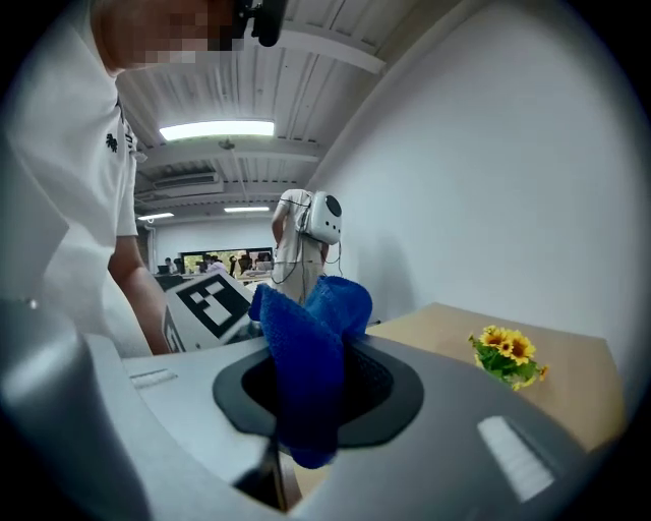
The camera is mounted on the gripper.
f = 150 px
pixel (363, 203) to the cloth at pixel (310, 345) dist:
168.1 centimeters.
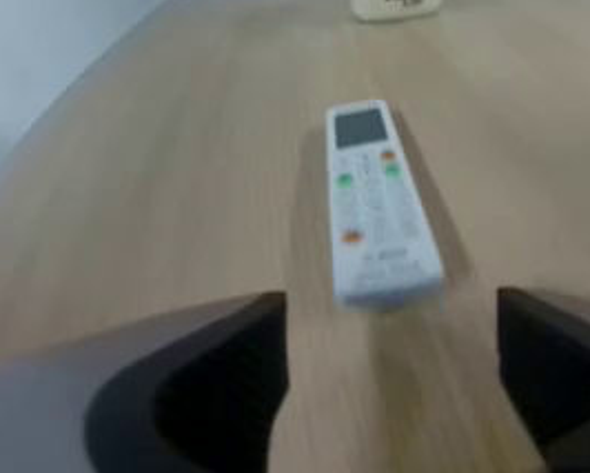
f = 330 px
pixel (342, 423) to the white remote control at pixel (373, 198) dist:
10.7 centimeters.
